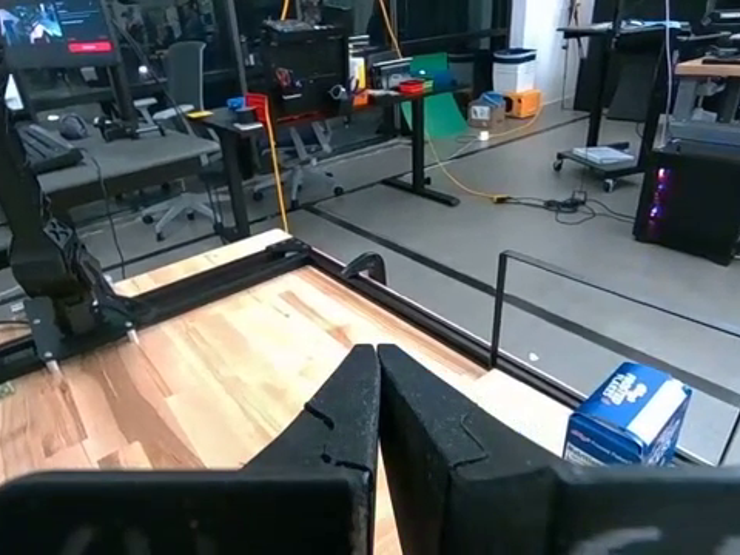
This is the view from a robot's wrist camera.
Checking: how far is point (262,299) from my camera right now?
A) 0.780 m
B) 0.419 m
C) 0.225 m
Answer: A
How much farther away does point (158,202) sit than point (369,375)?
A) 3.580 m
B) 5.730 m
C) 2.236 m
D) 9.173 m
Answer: A
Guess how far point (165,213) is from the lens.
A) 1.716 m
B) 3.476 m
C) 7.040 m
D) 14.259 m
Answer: B
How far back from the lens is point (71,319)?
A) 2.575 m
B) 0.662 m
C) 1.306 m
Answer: B
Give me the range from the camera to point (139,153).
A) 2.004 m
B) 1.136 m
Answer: B
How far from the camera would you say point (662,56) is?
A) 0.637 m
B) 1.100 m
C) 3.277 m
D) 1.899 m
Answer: C
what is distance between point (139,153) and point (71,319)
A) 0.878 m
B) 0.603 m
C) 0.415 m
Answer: B
